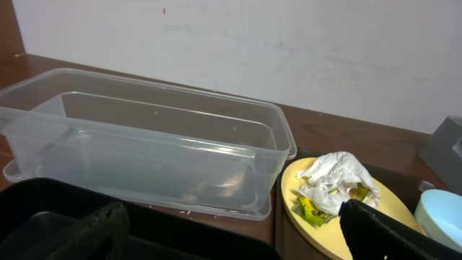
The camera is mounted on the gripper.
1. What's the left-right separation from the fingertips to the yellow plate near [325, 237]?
11.3 centimetres to the right.
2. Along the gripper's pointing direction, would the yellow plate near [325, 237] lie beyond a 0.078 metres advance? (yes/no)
yes
